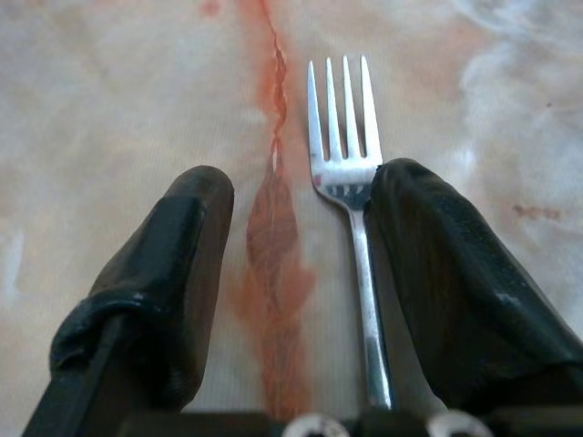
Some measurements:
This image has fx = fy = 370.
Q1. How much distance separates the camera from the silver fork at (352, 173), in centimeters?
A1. About 11.4 centimeters

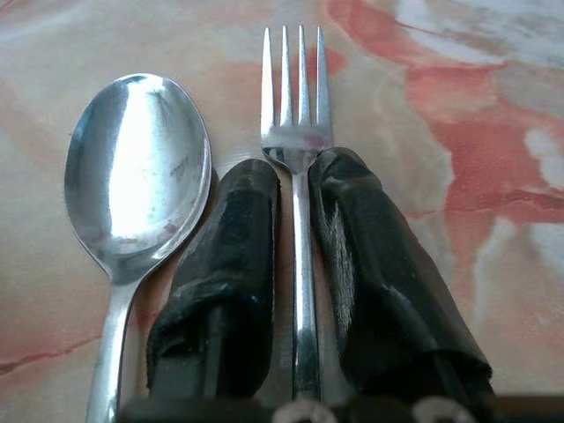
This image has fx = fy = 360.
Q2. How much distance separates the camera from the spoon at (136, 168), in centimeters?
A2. About 9.8 centimeters

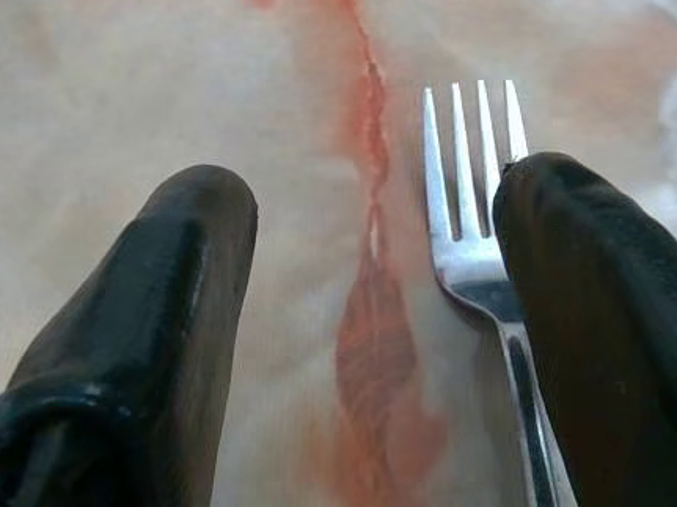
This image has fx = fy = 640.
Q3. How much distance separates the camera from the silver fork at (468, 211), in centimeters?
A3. About 13.9 centimeters

